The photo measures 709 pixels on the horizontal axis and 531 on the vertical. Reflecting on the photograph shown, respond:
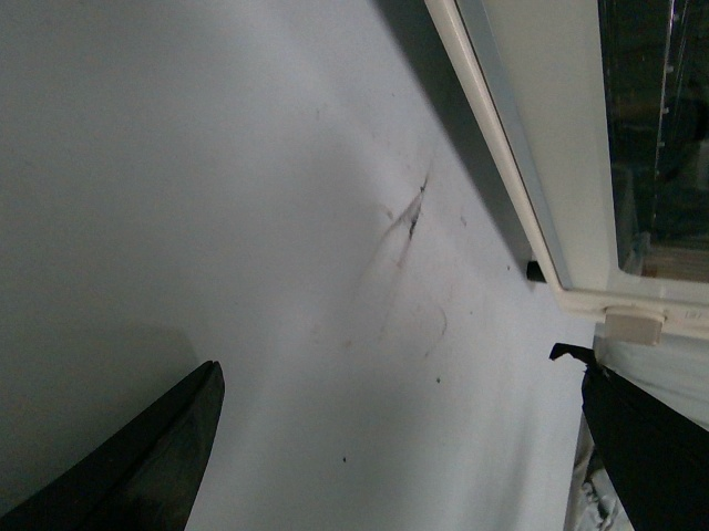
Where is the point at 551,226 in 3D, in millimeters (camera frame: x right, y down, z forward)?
(96, -22, 216)

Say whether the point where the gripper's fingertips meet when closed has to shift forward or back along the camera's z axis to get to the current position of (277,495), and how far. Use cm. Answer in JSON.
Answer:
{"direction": "forward", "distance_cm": 2.2}

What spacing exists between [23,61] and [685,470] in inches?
4.86

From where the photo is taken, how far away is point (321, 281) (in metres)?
0.132

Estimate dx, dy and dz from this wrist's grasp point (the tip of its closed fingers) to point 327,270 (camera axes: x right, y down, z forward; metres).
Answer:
(-0.017, -0.022, 0.032)

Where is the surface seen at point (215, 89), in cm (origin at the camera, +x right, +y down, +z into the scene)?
(-3.0, -4.0, 9.6)

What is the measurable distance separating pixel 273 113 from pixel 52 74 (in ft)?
0.160

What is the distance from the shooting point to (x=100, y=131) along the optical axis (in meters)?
0.078

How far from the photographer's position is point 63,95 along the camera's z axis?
73mm

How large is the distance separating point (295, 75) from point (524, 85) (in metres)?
0.073

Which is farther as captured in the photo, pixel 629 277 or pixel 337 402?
pixel 629 277

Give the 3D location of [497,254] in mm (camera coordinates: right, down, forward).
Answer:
(87, -10, 268)

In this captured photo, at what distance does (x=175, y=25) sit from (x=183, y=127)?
1.9 cm

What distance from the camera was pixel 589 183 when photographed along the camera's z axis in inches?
6.88

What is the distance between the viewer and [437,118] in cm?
18.2

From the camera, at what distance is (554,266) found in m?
0.259

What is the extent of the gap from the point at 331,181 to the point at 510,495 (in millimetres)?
325

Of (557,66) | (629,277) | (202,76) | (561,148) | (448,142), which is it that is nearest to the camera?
(202,76)

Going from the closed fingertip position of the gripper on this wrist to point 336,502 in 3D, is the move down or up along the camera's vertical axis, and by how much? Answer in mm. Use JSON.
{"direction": "down", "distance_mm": 57}

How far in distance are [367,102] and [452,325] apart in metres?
0.120

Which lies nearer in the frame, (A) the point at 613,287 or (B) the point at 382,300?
(B) the point at 382,300

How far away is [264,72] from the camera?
106 mm

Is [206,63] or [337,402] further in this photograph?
[337,402]

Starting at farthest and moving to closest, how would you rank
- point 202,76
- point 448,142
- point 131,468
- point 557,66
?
point 448,142
point 557,66
point 202,76
point 131,468

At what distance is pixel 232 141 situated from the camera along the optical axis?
0.331 ft

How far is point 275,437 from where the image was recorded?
4.79 inches

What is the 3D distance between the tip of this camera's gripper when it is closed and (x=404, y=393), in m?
0.087
